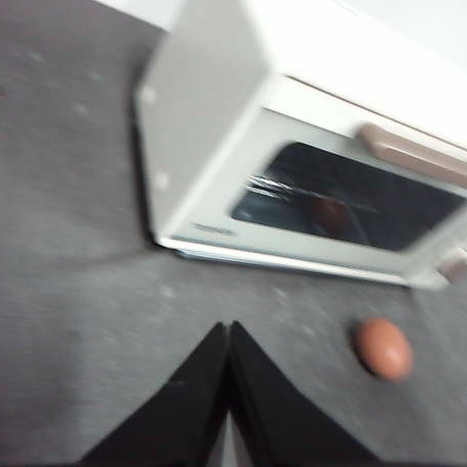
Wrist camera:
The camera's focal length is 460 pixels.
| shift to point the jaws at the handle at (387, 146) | 10 centimetres right, 1 centimetre up. |
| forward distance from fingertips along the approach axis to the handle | 20 centimetres. |
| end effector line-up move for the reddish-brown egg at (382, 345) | 14 centimetres right, 19 centimetres down. |
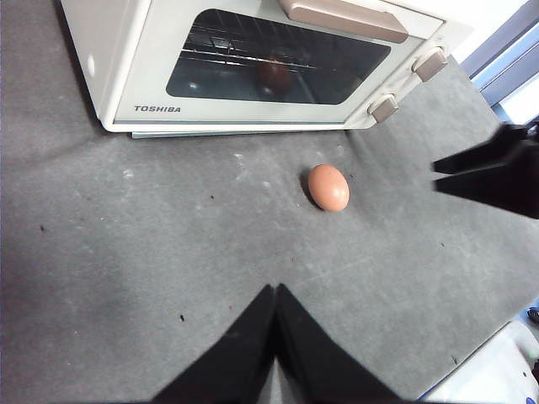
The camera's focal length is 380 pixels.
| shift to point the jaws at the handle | 4 centimetres right, 10 centimetres up. |
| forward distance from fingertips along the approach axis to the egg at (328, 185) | 31 centimetres. |
